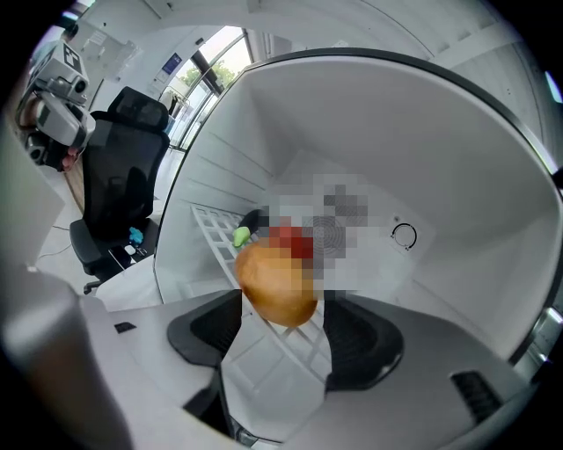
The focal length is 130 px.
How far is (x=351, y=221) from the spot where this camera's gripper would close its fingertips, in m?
0.195

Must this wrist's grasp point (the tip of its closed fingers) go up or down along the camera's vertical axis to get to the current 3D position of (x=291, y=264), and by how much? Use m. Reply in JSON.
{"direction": "up", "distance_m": 0.025}

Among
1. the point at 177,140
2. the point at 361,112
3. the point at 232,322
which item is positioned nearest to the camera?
the point at 232,322

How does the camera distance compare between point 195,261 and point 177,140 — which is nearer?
point 195,261

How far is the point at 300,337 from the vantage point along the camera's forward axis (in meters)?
0.116

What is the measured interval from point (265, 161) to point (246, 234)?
16.7 cm

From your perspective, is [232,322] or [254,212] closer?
[232,322]

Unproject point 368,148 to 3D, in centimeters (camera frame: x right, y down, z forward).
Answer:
(11.6, -10.4, 14.5)

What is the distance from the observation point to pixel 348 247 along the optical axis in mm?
229

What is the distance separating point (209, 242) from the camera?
0.164 m

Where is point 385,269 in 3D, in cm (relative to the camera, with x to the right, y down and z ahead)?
(18.0, 7.7, 19.0)

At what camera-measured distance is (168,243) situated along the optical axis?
0.716 feet

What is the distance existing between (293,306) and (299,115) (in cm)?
25.0

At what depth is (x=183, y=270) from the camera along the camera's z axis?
10.65 inches

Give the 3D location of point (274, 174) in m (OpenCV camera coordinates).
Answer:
(-0.019, -0.123, 0.309)

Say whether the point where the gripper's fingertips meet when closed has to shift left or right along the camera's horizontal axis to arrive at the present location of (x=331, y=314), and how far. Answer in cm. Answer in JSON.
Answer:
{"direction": "right", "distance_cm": 4.0}

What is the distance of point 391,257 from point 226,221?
0.306 metres

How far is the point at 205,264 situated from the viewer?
30.9 cm

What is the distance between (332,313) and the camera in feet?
0.245

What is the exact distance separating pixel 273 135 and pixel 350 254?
0.898 feet

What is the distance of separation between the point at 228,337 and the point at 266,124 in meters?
0.296

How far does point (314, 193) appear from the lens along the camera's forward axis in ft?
0.905

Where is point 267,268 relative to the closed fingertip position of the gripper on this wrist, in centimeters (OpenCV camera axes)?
(-0.3, -2.3, -1.6)

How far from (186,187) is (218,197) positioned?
0.065m

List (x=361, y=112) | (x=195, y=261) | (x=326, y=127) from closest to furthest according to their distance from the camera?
(x=361, y=112)
(x=326, y=127)
(x=195, y=261)

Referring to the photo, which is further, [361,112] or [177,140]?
[177,140]

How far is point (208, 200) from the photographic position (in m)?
0.236
